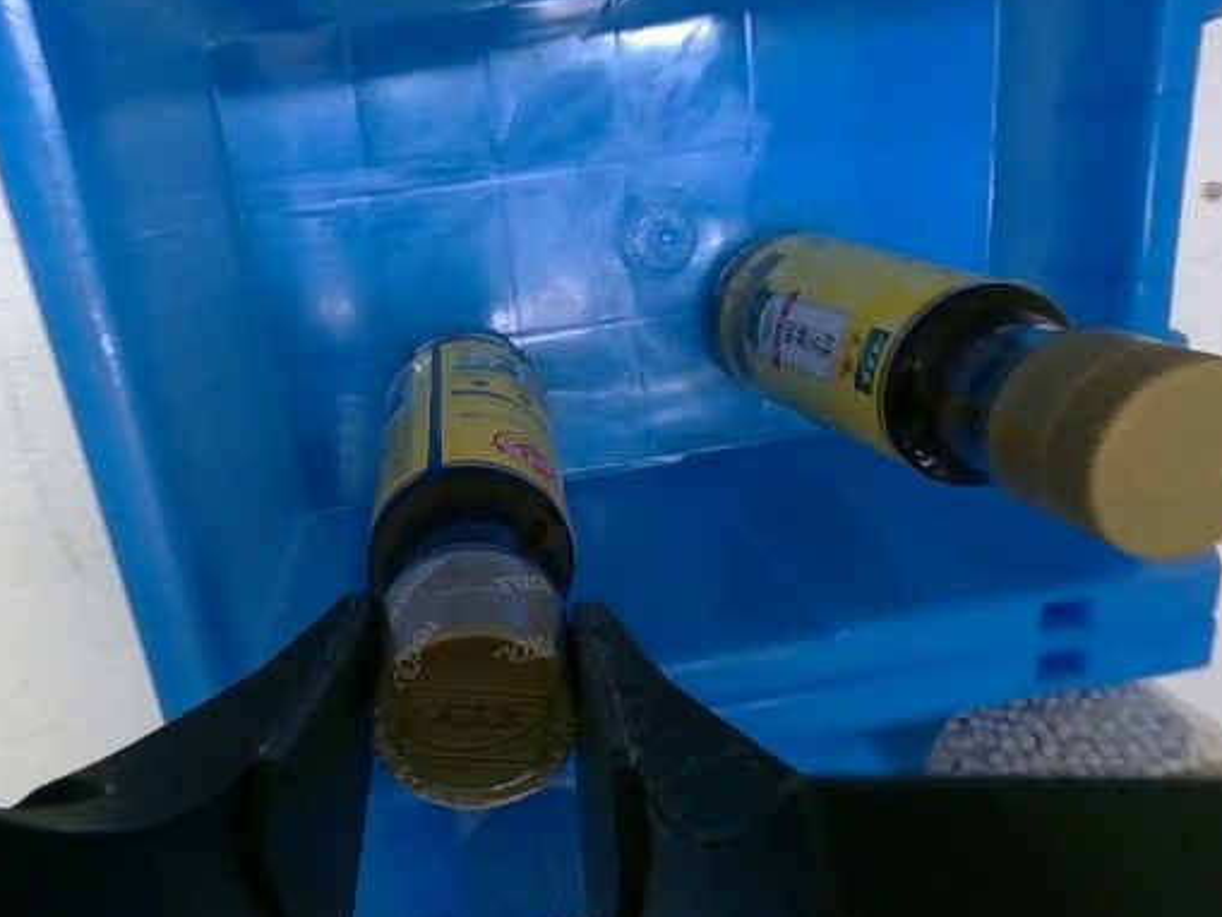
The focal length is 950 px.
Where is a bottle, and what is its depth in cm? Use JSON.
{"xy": [1148, 445], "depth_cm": 12.1}
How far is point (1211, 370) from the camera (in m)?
0.118
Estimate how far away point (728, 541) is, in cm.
22.4
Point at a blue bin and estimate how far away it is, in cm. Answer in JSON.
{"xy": [296, 157], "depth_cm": 23.8}
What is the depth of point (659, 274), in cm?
25.8
